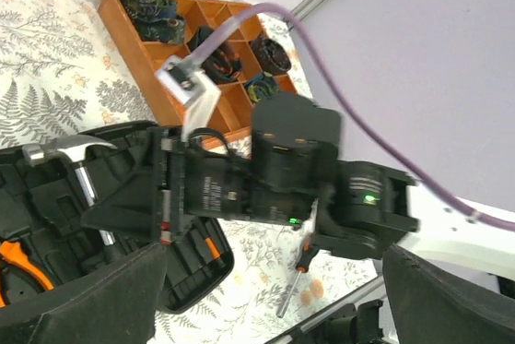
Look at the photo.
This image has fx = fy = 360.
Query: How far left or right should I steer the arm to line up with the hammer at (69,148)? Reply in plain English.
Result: Should be 19.3 cm to the left.
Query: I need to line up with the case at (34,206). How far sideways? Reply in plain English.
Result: Probably 25.8 cm to the left.
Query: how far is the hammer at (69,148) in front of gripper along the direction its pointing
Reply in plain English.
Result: That'd be 17.2 cm.
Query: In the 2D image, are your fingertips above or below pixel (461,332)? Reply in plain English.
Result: The fingertips appear above pixel (461,332) in the 2D image.
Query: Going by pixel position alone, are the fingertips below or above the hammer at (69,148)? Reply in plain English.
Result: The fingertips appear below the hammer at (69,148) in the image.
